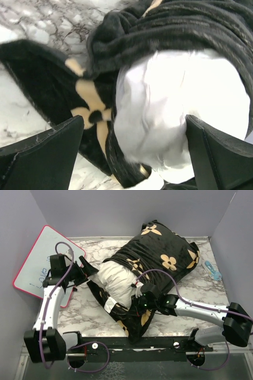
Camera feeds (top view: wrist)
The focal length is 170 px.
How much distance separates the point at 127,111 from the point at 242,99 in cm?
11.7

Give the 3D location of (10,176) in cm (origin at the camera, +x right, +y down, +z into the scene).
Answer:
(-4.4, 3.1, 6.9)

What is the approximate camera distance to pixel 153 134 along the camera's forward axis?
0.478ft

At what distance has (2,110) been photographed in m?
0.254

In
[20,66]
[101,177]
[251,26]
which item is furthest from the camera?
[101,177]

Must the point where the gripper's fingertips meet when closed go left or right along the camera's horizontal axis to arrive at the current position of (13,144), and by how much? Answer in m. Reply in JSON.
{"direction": "left", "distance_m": 0.064}

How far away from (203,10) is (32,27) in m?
0.235

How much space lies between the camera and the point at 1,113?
0.254 m

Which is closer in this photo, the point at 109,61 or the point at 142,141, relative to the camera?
the point at 142,141

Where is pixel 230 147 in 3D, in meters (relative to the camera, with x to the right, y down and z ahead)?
(0.048, 0.024, 0.073)

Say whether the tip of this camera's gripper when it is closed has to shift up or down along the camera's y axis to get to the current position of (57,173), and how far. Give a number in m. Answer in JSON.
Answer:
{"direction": "down", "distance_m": 0.026}

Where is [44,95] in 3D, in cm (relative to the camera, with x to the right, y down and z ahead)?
(-12.6, 0.1, 27.8)

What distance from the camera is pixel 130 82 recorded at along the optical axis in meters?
0.162

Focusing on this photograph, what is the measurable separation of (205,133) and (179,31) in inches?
4.09

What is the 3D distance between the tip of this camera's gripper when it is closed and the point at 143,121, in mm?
8

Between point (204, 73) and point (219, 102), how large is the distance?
31mm

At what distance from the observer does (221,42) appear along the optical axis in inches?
6.08

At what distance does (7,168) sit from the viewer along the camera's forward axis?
67mm

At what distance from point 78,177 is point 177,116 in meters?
0.286

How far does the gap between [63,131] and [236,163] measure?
3.84 inches

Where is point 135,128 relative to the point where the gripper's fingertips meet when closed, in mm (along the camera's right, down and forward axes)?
(1, 10, 8)

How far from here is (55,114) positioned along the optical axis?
0.290 meters

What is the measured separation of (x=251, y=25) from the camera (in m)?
0.183

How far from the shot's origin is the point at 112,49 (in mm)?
194

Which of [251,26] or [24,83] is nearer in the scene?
[251,26]

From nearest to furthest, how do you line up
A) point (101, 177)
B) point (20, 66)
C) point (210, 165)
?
point (210, 165)
point (20, 66)
point (101, 177)

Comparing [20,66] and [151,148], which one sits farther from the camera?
[20,66]
